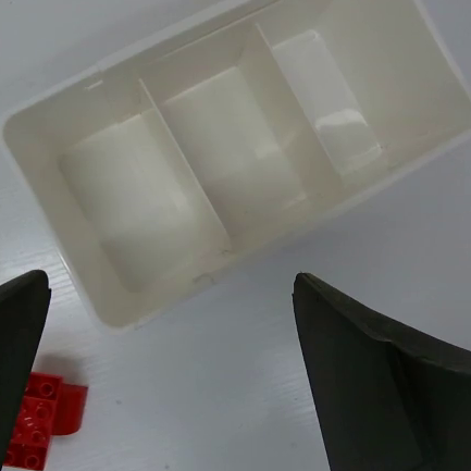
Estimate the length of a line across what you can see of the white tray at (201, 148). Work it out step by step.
Real span ≈ 14.1 cm
Edge pixels: (182, 23), (298, 234)
Span in pixels = √((298 - 182)² + (234 - 23)²) = 241 px
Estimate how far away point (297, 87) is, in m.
0.35
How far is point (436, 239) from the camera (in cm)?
35.5
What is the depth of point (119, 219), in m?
0.33
